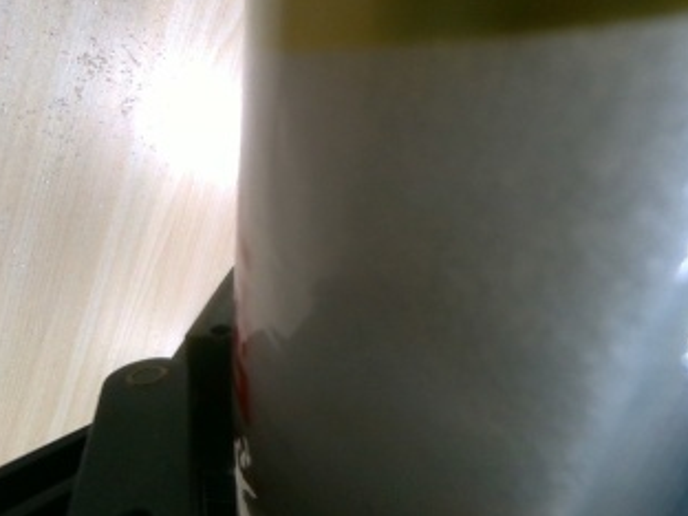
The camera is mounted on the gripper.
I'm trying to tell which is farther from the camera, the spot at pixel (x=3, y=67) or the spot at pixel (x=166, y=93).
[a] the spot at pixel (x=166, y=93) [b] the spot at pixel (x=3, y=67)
[a]
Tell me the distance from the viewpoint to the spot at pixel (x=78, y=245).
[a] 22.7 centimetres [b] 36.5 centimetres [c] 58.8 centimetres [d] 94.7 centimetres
[a]
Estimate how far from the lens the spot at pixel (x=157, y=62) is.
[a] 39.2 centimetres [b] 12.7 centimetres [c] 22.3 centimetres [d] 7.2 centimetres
[c]
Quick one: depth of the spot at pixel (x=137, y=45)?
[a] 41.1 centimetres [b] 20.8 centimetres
[b]
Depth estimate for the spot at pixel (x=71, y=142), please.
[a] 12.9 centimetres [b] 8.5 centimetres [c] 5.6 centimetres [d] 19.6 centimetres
[d]
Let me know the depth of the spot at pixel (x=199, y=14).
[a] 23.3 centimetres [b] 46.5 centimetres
[a]
